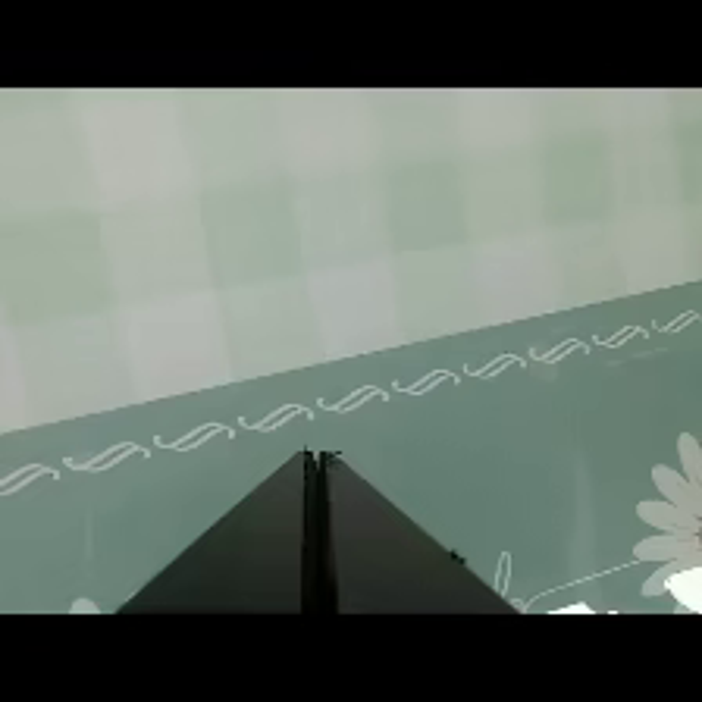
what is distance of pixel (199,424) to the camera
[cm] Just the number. 31.0
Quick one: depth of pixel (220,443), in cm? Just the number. 31.3
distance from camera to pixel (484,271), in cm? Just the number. 34.5
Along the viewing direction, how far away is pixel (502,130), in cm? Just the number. 34.4
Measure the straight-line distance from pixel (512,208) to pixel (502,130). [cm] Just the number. 3.6
